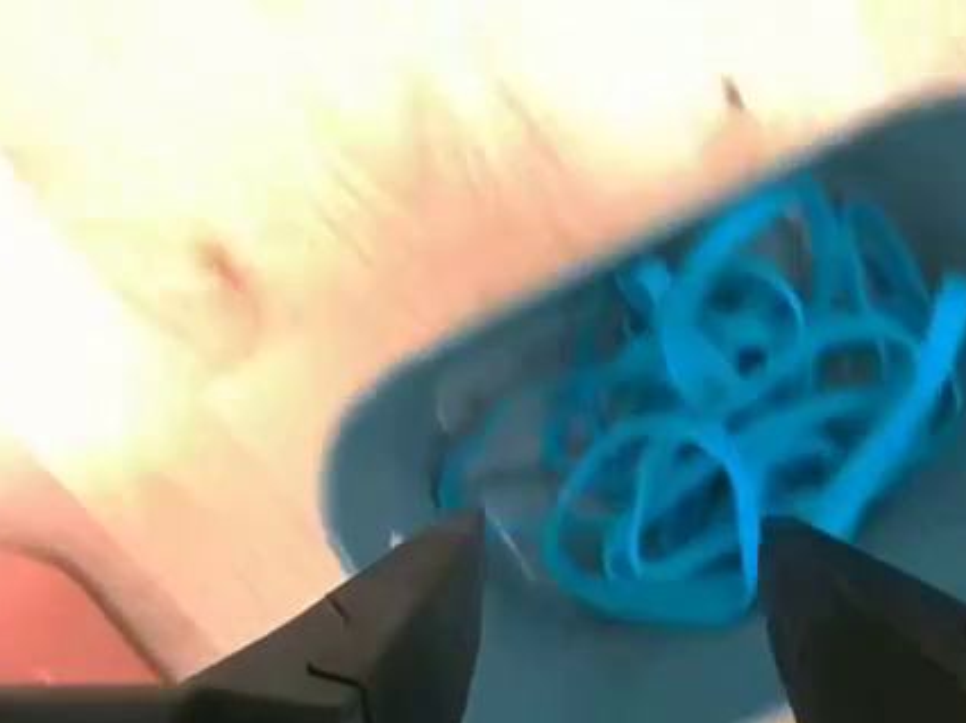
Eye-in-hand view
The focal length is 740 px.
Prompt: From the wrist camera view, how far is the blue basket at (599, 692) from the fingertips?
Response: About 8.1 centimeters.

